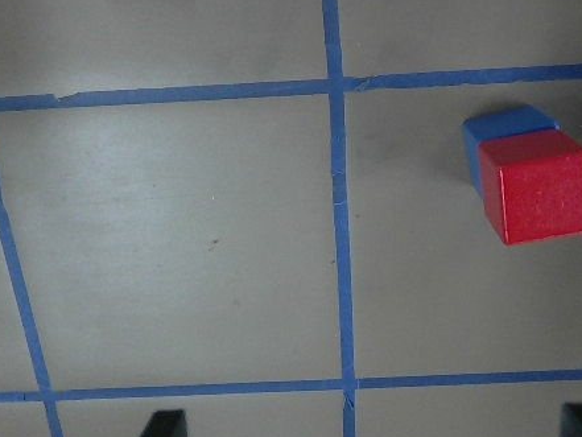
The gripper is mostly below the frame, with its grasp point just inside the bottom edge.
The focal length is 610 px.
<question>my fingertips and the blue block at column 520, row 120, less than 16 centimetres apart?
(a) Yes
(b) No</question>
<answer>(b)</answer>
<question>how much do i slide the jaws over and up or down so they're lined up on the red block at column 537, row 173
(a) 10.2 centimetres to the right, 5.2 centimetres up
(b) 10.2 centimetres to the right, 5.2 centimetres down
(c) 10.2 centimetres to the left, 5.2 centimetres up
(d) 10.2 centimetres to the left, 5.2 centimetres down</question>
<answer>(a)</answer>
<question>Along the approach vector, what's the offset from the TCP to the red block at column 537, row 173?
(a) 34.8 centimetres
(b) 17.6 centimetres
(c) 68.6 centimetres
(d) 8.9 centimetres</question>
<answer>(b)</answer>
